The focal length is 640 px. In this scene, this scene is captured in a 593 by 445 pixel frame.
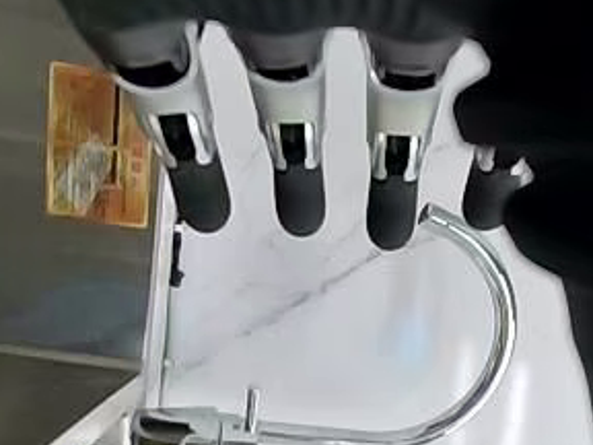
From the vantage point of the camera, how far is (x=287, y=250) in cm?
65.2

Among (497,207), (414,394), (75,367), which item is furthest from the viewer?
(414,394)

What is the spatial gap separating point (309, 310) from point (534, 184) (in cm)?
59.4

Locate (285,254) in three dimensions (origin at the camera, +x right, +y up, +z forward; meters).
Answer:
(-0.012, -0.033, 0.652)

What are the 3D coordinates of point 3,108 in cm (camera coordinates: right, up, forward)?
(-21.2, 7.7, 54.5)

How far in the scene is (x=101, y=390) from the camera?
459 millimetres

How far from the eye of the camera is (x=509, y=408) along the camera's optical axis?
0.639 meters

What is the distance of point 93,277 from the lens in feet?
1.764

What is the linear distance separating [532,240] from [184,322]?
612 millimetres

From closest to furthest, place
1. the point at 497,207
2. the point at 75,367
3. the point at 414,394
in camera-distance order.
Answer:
1. the point at 497,207
2. the point at 75,367
3. the point at 414,394

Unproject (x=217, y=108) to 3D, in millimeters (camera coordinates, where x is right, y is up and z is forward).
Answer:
(-71, 101, 657)

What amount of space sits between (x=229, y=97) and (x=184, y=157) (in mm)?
503

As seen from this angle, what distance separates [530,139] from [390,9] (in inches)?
0.92

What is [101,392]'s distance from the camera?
1.483ft

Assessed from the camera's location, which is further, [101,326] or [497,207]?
[101,326]

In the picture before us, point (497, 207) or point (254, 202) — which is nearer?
point (497, 207)

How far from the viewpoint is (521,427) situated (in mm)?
638

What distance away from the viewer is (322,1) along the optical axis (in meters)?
0.077

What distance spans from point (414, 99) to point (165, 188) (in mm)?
473

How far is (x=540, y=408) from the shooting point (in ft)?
2.089

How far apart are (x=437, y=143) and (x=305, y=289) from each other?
0.639 ft

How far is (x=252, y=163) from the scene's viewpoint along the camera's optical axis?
0.654 metres

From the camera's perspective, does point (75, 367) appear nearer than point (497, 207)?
No
